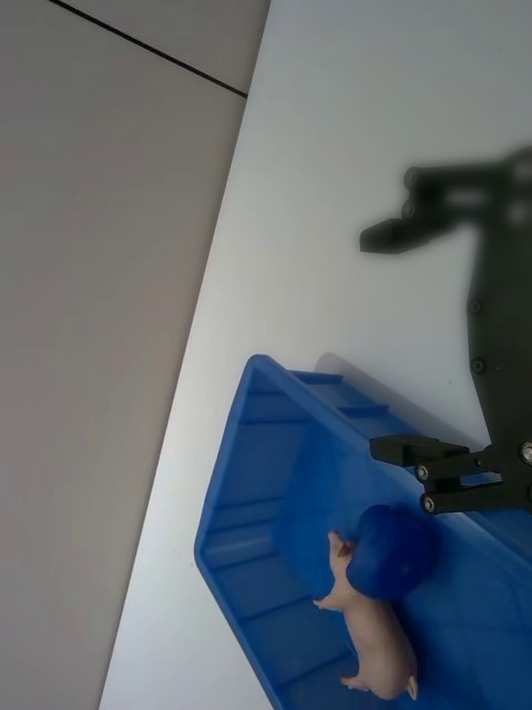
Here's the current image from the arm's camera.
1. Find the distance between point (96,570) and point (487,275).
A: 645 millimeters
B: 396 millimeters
A
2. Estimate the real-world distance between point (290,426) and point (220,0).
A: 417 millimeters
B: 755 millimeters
A
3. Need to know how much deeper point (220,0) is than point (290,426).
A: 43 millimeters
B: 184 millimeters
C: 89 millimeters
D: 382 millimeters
C
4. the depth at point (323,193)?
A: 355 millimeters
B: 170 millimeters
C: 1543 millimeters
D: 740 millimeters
A
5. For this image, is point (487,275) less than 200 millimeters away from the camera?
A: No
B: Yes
B
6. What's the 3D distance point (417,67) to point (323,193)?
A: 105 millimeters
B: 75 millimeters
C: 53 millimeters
A
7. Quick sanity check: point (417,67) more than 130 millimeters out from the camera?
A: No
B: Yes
B
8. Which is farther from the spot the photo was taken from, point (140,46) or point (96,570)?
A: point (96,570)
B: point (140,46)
A
